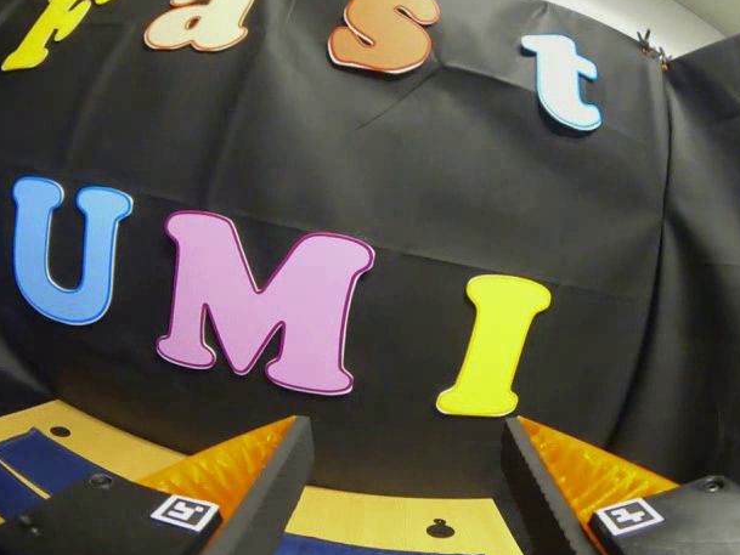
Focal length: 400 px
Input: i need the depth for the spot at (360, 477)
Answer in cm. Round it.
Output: 75 centimetres.
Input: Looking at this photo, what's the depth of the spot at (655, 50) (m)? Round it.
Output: 0.70 metres.
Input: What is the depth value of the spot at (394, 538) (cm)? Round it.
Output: 59 centimetres.
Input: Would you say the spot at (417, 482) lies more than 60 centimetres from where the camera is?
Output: Yep.
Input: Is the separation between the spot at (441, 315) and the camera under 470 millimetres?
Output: Nope.
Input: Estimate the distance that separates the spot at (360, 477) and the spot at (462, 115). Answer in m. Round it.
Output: 0.87 metres.
